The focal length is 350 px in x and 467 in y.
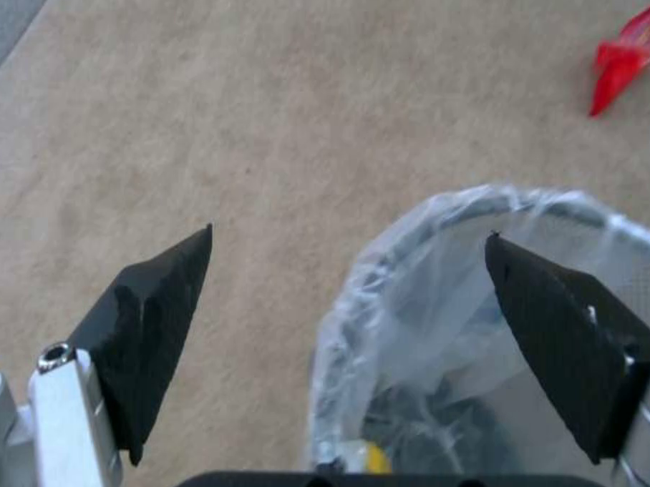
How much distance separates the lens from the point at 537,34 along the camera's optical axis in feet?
2.05

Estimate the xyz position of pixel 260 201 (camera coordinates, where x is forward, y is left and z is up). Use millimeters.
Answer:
(529, 98, 48)

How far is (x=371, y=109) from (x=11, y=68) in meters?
0.70

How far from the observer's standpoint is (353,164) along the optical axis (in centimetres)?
54.9

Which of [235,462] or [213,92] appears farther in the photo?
[213,92]

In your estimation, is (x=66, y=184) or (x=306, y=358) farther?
(x=66, y=184)

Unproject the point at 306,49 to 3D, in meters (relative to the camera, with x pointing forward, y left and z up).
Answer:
(0.645, 0.035, 0.270)

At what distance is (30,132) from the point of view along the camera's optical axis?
60.9 centimetres

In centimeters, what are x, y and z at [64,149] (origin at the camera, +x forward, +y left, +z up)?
(59.0, 44.8, 12.2)

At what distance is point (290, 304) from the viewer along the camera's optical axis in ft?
1.50

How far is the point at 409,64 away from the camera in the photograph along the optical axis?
0.62m

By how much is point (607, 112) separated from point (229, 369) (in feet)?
2.12

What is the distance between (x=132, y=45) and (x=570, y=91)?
2.613 ft

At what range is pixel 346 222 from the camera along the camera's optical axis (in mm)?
510

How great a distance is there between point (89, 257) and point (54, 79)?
0.35 metres

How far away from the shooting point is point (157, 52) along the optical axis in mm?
661

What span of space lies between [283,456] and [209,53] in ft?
1.80

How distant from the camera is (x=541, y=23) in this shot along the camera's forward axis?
633mm

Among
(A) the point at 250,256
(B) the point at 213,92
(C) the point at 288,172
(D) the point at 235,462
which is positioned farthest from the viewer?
(B) the point at 213,92

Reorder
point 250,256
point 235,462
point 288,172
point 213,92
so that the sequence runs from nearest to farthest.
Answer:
point 235,462 → point 250,256 → point 288,172 → point 213,92

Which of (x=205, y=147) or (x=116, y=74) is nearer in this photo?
(x=205, y=147)

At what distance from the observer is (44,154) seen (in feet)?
1.93

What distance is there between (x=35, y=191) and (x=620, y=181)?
35.92 inches
